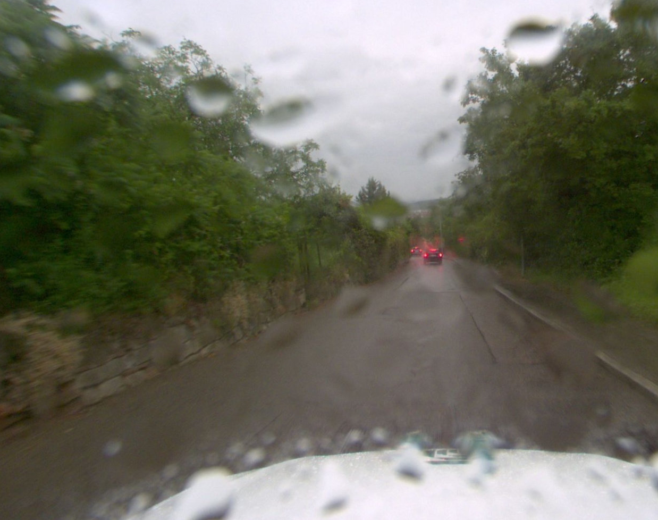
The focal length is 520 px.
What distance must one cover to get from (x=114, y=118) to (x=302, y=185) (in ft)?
49.3

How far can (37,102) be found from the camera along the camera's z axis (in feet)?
17.5

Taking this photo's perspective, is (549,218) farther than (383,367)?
Yes

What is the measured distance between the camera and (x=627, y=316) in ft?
27.6

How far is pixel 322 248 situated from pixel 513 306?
9098mm

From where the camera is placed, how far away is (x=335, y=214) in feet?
76.9

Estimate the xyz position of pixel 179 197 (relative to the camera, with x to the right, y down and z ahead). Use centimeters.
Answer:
(-199, -87, 789)

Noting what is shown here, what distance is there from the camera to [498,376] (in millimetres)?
5711

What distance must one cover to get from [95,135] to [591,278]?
36.1 feet

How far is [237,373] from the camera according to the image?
647cm

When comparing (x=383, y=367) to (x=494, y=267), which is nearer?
(x=383, y=367)

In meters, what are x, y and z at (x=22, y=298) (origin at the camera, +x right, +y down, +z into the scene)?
(-2.56, 0.32, 5.17)

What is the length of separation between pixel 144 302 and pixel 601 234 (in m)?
9.83

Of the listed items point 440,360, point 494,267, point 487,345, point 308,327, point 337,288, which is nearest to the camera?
point 440,360

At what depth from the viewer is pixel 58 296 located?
5.25m

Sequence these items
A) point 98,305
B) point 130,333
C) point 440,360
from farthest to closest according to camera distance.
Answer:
1. point 440,360
2. point 130,333
3. point 98,305

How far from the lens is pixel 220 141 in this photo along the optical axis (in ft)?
59.4

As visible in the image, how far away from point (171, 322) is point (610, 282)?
8986 mm

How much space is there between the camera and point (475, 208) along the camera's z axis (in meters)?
43.5

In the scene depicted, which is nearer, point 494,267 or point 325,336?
point 325,336

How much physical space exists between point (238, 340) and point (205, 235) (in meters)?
1.71

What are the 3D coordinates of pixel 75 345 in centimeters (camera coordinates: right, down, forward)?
(-220, 76, 529)

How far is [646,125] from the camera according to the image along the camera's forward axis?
1014 cm
